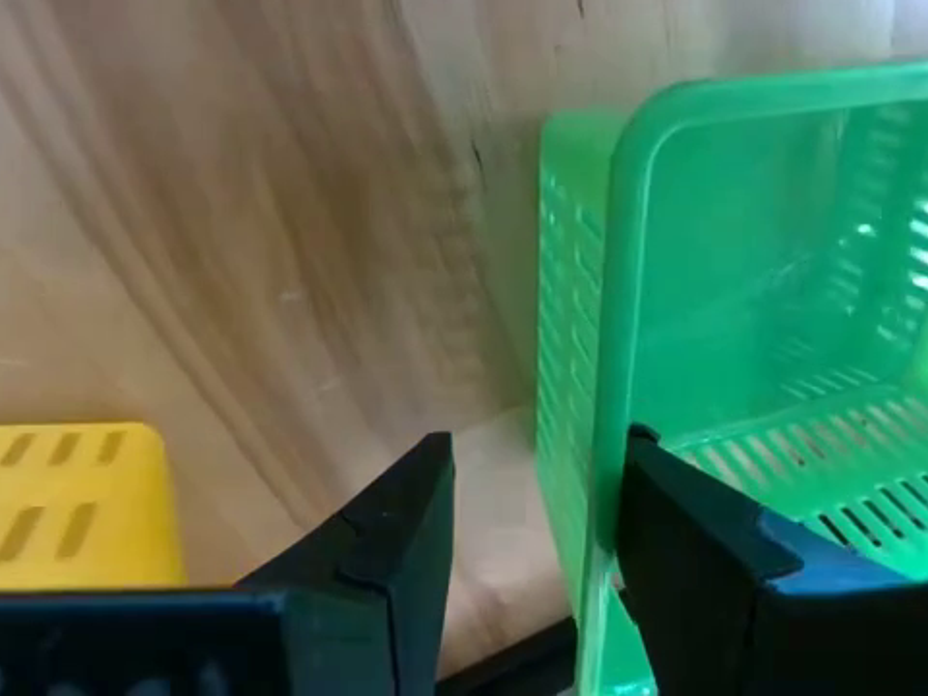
Question: How much farther forward along the gripper's axis is the green basket near (814, 225) than the fingertips? Use cm. Format: JSON
Answer: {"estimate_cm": 6.5}

Question: does the gripper's pointing line pass within 3.6 cm of the green basket near (814, 225)
Format: JSON
Answer: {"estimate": false}

Question: To reach the yellow basket near (14, 505), how far do I go left or right, up or down, forward or back? Use cm. Format: JSON Count left and up and forward as positive.
Answer: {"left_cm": 8.3, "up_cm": -0.1, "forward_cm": -1.3}

